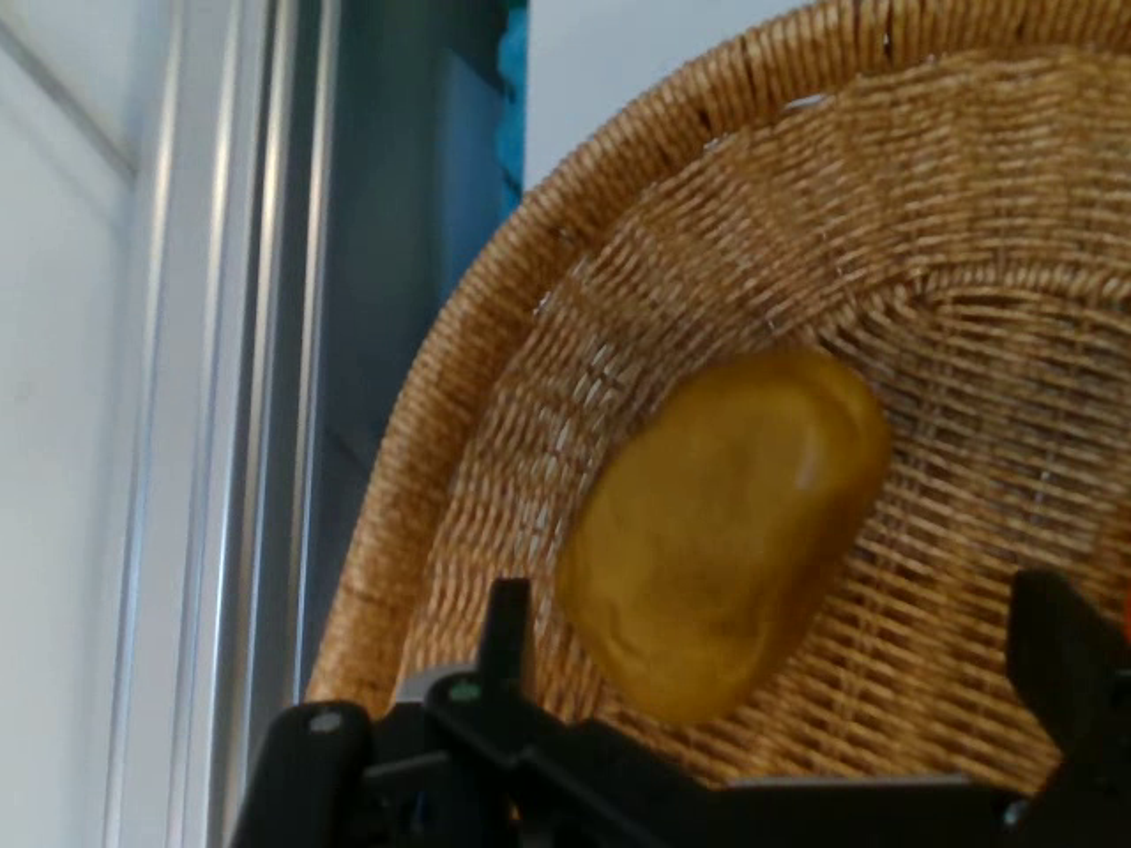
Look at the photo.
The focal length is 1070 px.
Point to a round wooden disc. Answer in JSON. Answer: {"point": null}
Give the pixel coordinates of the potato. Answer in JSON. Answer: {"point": [727, 530]}
